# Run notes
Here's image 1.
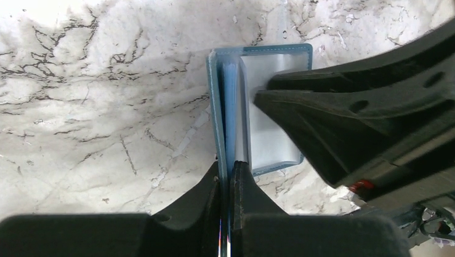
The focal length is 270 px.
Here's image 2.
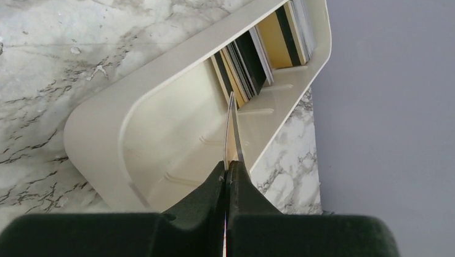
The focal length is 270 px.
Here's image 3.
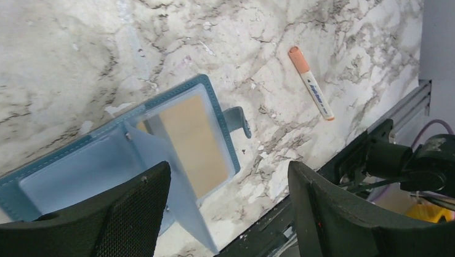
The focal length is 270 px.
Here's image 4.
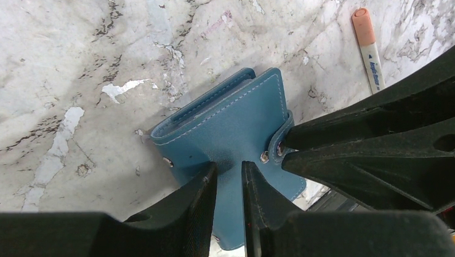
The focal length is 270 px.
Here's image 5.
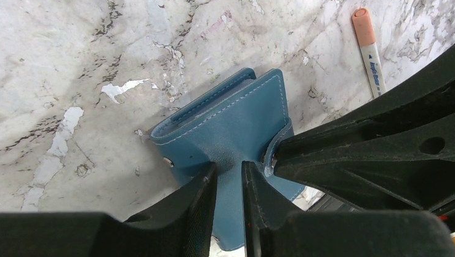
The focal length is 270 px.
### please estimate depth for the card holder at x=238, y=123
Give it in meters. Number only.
0.14

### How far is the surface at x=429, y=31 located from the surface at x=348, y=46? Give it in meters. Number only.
0.18

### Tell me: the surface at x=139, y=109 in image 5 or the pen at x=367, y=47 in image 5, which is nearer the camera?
surface at x=139, y=109 in image 5

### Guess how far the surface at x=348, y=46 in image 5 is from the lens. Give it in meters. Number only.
0.22

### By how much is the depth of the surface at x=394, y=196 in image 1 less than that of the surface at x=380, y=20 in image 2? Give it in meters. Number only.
0.32

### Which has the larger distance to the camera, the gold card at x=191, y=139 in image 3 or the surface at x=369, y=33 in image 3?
surface at x=369, y=33 in image 3

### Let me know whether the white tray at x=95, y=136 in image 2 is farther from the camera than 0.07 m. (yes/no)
yes

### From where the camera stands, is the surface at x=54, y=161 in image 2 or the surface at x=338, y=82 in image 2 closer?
surface at x=54, y=161 in image 2

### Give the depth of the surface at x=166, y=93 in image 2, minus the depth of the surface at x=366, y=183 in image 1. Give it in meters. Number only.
0.10

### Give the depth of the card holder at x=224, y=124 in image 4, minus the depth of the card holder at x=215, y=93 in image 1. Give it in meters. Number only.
0.03

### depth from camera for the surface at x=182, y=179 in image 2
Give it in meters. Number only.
0.25

